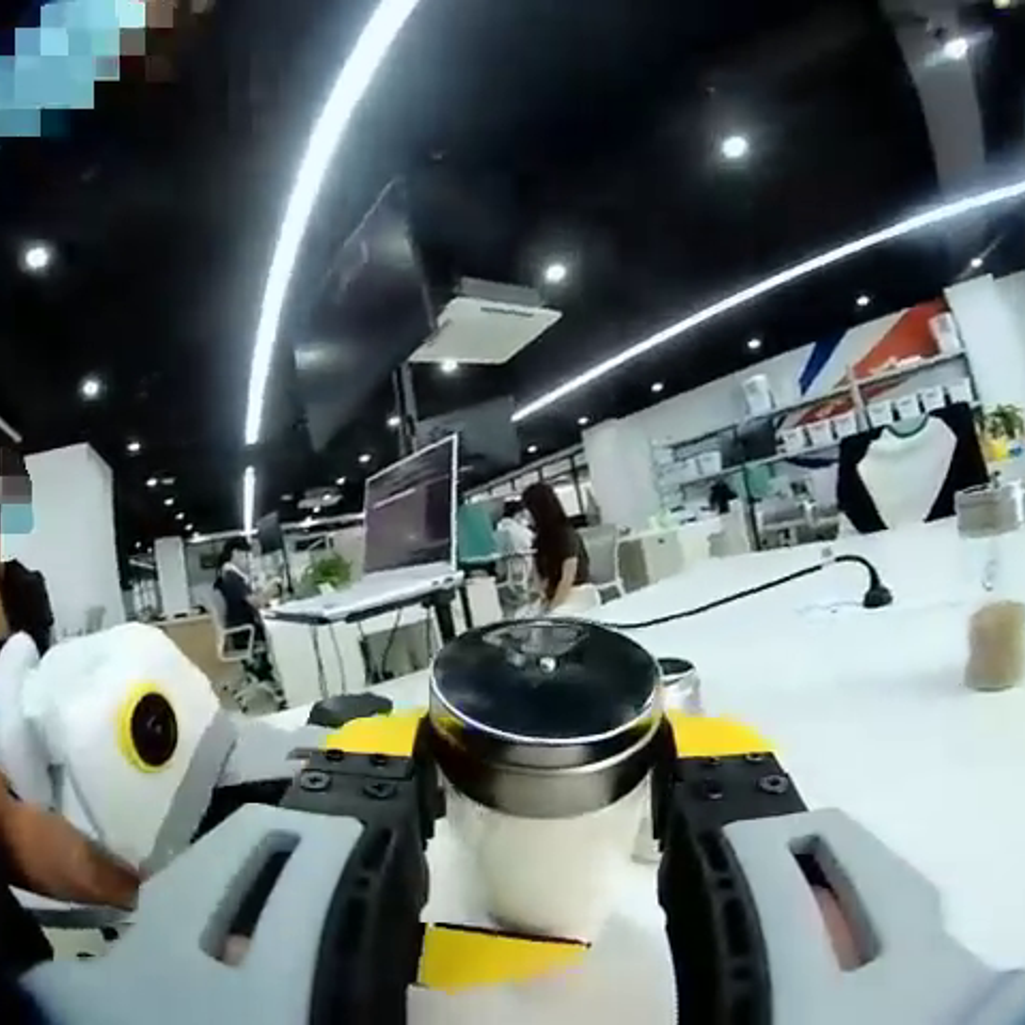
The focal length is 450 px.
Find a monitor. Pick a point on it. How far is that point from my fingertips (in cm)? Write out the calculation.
Where the fingertips would meet: at (581, 697), depth ~ 12.8 cm
Monitor: at (408, 496), depth ~ 86.2 cm
Forward = object depth - fingertip depth = 86.2 - 12.8 = 73.4 cm
Right of the fingertips ~ -27.5 cm
Down from the fingertips ~ -8.7 cm
Straight-line distance = sqrt(forward**2 + right**2 + down**2) = sqrt(73.4**2 + (-27.5)**2 + (-8.7)**2) = 78.9 cm
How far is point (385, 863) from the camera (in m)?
0.048
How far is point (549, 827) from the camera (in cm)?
8.6
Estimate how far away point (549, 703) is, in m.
0.093
